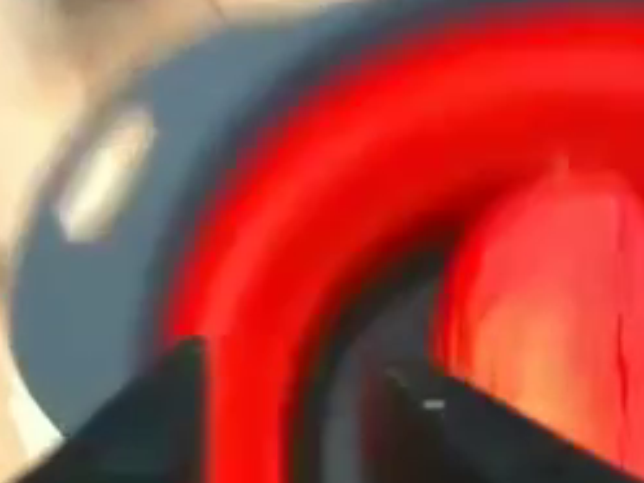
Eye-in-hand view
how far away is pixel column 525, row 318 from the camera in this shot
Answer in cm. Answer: 17.3 cm
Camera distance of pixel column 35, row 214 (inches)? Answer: 6.4 in
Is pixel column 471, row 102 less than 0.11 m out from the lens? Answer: no
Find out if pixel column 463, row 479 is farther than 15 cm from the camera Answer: no
